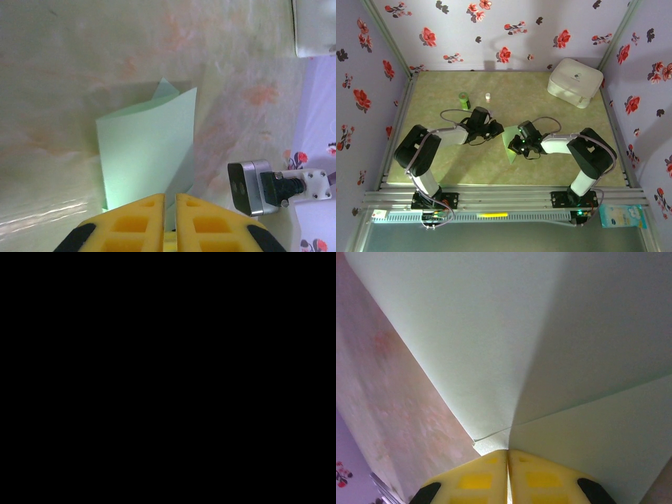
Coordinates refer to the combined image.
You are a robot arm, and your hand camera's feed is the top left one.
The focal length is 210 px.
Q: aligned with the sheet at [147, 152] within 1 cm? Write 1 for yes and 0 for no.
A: 0
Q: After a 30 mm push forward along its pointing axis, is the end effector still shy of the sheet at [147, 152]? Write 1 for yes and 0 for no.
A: 1
